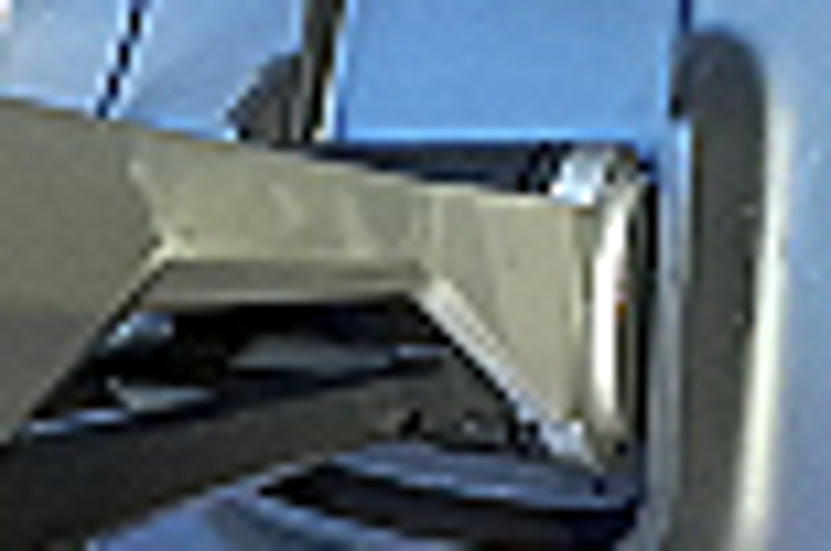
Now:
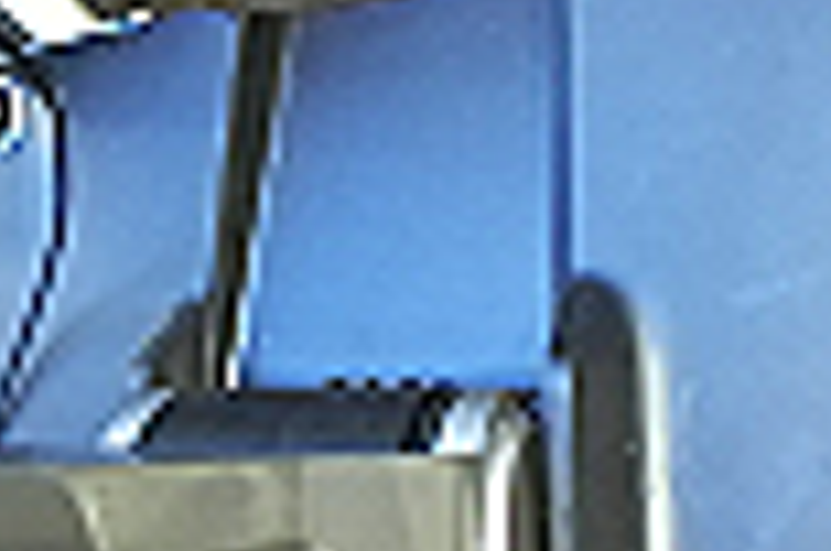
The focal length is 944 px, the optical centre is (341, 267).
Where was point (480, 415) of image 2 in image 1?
[597, 164]
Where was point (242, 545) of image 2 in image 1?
[364, 257]
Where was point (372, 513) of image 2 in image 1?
[487, 247]
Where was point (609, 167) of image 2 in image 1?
out of view
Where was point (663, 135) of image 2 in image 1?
out of view
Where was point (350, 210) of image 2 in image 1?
out of view
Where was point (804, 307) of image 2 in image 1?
out of view
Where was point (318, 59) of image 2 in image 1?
out of view
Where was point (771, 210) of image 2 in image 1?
out of view
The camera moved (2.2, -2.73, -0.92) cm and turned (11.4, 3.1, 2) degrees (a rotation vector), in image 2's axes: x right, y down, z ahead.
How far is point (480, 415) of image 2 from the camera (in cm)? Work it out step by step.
Match in image 1: (597, 164)
Lens distortion: small
Corrected for the turn = (597, 164) rotated by (-11.4, -3.1, -2) degrees = (542, 345)
Disparity in y = 345 - 415 = -70 px
Pixels from centre = 345 - 267 = 78 px
Depth = (focal length * move down - pixels from centre * move ahead) / disparity = (944 * (-2.73) - 78 * (-0.92)) / (-70) = (-2577.12 - (-71.76)) / (-70) = -2505.36 / (-70) = 35.8 cm
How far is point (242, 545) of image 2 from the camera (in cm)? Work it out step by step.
Match in image 1: (364, 257)
Lens distortion: small
Corrected for the turn = (364, 257) rotated by (-11.4, -3.1, -2) degrees = (316, 447)
Disparity in y = 447 - 545 = -98 px
Pixels from centre = 447 - 267 = 180 px
Depth = (focal length * move down - pixels from centre * move ahead) / disparity = (944 * (-2.73) - 180 * (-0.92)) / (-98) = (-2577.12 - (-165.6)) / (-98) = -2411.52 / (-98) = 24.6 cm
